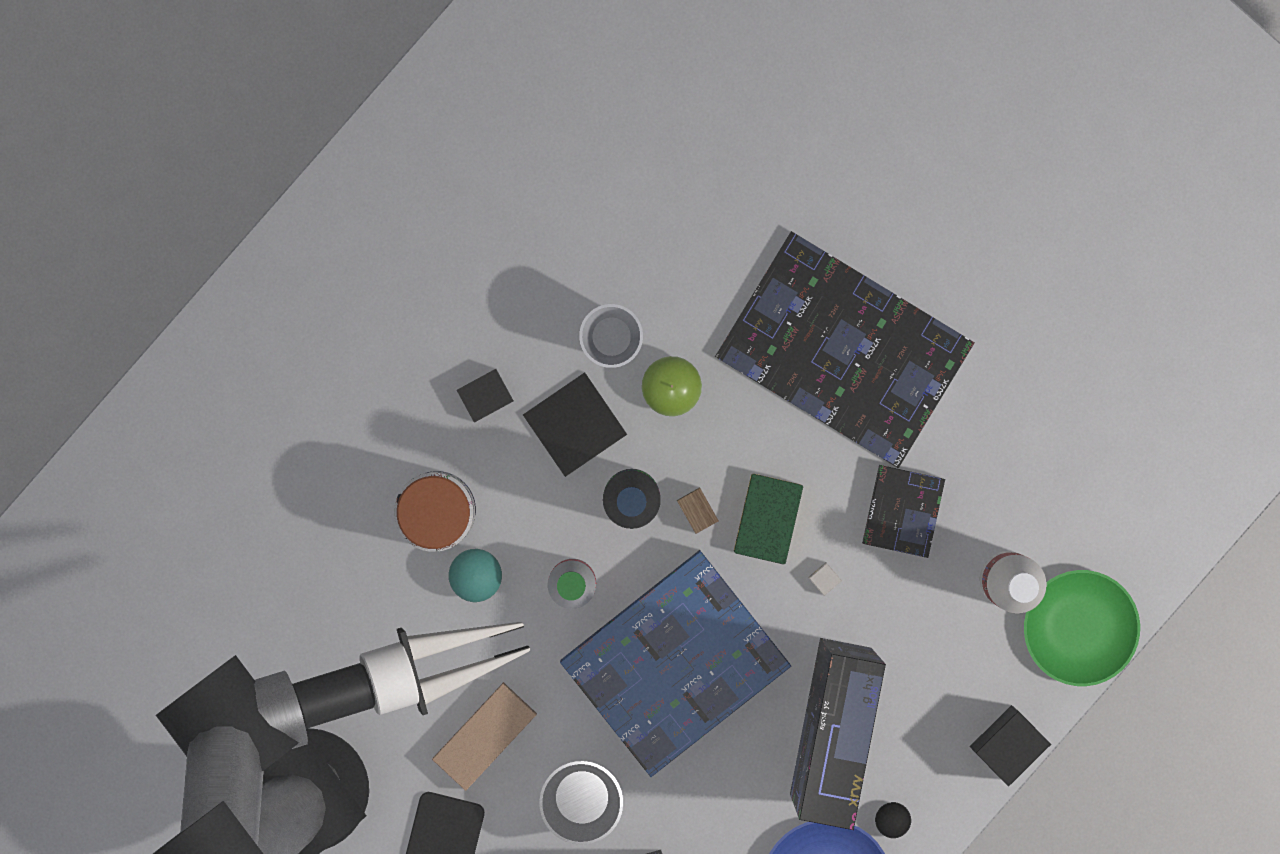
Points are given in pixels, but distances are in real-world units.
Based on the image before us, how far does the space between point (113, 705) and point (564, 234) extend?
0.692 m

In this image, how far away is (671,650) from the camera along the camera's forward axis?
541.4 cm

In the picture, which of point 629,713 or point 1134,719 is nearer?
point 629,713

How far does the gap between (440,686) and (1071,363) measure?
32.24 inches

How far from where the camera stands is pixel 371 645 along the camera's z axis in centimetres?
547.0

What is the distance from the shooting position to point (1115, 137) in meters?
5.466

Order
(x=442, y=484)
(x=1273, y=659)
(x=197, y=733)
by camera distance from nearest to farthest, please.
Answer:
(x=197, y=733) < (x=442, y=484) < (x=1273, y=659)

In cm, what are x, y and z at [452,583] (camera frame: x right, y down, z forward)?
(-19.7, 16.5, 542.8)

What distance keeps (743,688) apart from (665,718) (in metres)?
0.088

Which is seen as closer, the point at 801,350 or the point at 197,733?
the point at 197,733

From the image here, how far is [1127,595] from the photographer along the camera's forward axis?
5.442m

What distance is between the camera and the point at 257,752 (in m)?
5.019

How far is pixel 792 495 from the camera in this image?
5439 mm

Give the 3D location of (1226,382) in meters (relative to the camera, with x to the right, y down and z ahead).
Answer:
(0.622, -0.047, 5.468)

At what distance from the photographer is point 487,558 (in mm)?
5424

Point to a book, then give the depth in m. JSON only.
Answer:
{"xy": [844, 349], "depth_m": 5.452}

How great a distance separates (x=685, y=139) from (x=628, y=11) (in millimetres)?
148

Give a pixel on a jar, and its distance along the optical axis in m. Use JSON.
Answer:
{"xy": [434, 511], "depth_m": 5.355}

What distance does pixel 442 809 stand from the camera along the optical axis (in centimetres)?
546.3
